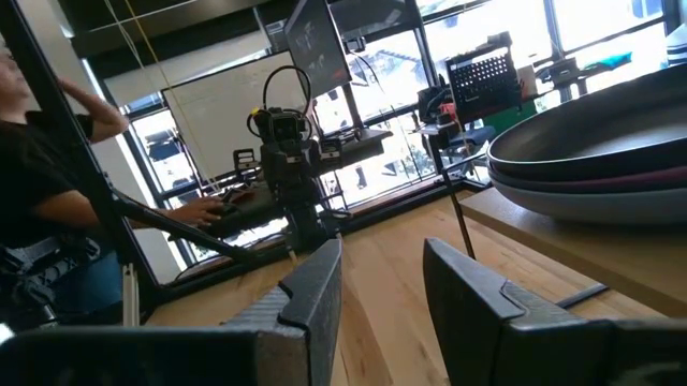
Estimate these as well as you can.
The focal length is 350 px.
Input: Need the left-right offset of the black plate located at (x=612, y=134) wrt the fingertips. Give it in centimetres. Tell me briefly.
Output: 20.6 cm to the right to line up with the black plate located at (x=612, y=134).
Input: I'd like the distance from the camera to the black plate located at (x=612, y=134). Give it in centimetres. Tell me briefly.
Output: 28.6 cm, roughly.
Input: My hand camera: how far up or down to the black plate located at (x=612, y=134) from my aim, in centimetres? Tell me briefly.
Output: Roughly 0.1 cm up.
